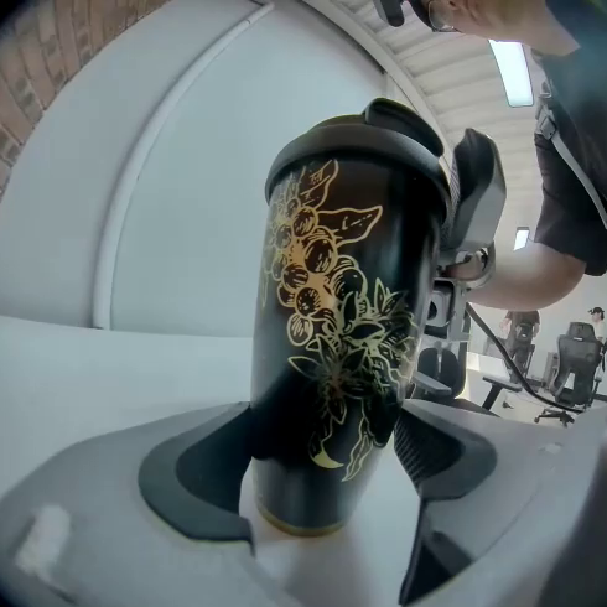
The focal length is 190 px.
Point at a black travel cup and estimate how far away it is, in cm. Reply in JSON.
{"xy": [357, 192], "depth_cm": 6.4}
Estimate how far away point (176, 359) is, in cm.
27.0
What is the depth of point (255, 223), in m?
0.50
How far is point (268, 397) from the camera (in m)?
0.08
